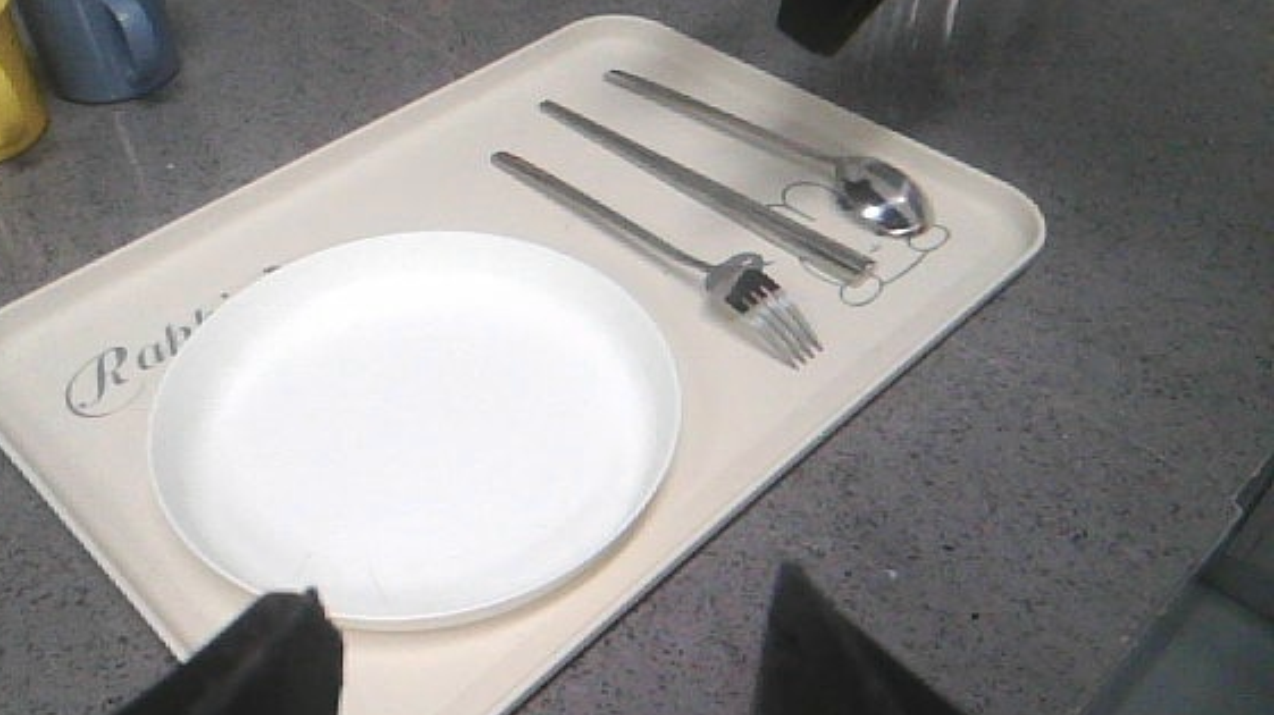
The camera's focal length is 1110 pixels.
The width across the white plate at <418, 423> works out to 18.1 centimeters.
